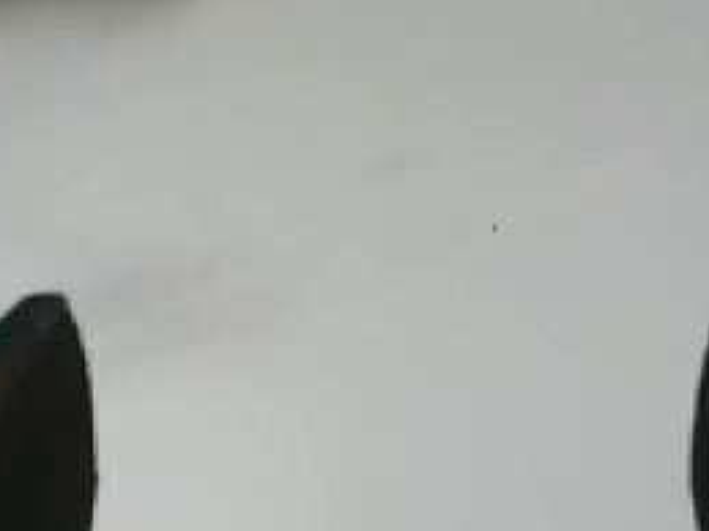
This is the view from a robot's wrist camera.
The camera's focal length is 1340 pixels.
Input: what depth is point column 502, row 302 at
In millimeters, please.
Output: Roughly 392 mm.
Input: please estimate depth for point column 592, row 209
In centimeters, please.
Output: 40.3 cm from the camera.
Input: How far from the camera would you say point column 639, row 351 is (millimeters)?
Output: The depth is 377 mm.
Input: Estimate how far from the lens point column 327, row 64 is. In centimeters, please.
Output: Point column 327, row 64 sits about 44.5 cm away.
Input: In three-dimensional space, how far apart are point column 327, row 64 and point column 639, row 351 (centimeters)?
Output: About 14.4 cm, straight-line.
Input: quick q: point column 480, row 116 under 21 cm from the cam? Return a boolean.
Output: false
